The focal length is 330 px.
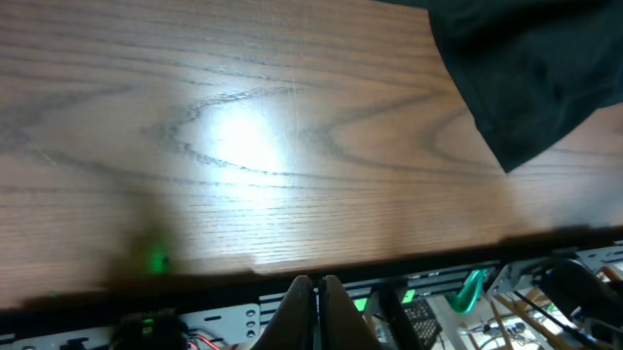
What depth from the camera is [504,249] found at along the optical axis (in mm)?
415

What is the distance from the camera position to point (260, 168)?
257 mm

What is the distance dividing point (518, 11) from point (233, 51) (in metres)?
0.204

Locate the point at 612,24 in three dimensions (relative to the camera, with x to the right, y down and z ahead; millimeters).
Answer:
(239, -119, 252)

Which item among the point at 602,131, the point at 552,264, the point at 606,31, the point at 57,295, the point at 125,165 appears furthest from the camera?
the point at 552,264

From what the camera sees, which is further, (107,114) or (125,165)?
(125,165)

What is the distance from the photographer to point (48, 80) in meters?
0.187

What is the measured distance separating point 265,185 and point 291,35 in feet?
0.387

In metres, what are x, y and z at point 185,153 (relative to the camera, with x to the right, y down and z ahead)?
(-0.090, -0.015, 0.234)

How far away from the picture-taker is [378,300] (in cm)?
37.1

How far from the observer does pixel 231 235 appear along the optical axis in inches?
11.48

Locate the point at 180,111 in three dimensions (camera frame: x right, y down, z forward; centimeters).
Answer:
(-8.6, -4.2, 21.6)

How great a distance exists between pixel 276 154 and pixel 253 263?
12.6cm

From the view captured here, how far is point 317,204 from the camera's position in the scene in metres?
0.295

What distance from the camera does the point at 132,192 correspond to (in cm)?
24.2

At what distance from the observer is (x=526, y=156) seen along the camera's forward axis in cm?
32.1

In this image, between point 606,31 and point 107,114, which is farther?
point 606,31

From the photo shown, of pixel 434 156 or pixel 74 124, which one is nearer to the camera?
pixel 74 124

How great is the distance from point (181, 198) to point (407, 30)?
0.680 feet

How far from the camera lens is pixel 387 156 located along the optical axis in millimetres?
282

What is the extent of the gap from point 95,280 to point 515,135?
15.83 inches

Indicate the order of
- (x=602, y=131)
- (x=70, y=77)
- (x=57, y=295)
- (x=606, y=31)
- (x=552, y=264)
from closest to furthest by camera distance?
(x=70, y=77)
(x=606, y=31)
(x=57, y=295)
(x=602, y=131)
(x=552, y=264)

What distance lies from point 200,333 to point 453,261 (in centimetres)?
29.4
